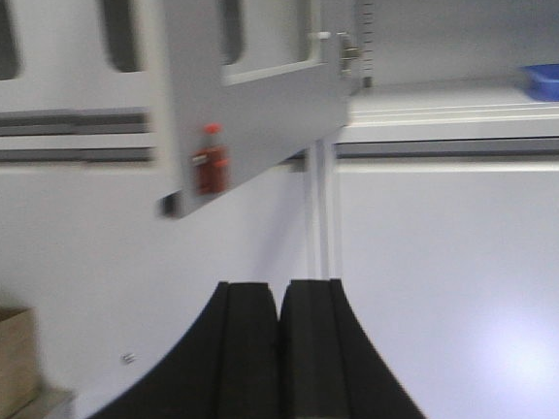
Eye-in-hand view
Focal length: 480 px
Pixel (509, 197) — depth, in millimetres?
719 mm
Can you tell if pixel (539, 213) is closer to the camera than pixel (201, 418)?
no
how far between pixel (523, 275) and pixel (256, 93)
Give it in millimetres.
546 mm
